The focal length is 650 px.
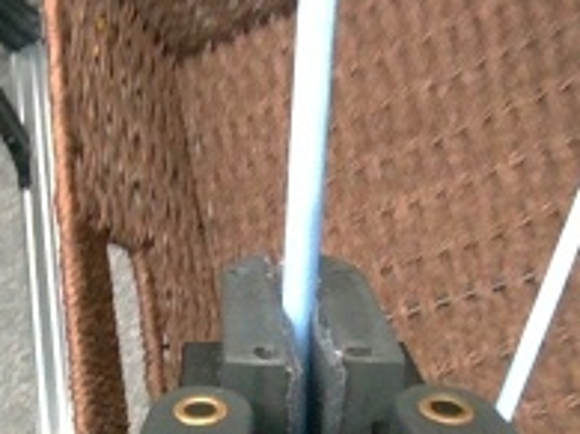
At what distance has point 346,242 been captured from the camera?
307mm

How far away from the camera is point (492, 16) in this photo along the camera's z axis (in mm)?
320

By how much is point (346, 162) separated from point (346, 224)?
3.2cm

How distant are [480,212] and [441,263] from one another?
0.027 metres

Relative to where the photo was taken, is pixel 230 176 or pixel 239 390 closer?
pixel 239 390

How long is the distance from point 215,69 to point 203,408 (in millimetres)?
308

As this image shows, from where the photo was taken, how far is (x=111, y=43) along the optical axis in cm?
29.4

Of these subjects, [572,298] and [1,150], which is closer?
[572,298]

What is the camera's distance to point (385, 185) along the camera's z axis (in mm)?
310

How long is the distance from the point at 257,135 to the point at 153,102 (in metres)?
0.056

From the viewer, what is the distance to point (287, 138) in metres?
0.334

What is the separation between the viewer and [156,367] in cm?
24.6

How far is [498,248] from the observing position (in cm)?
28.4

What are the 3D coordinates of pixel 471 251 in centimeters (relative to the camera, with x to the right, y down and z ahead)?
(7.7, 1.5, 28.7)

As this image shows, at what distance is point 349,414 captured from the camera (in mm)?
78

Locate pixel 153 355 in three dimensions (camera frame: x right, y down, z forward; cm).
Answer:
(-5.4, 5.5, 24.8)

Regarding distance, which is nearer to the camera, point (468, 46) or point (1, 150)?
point (468, 46)
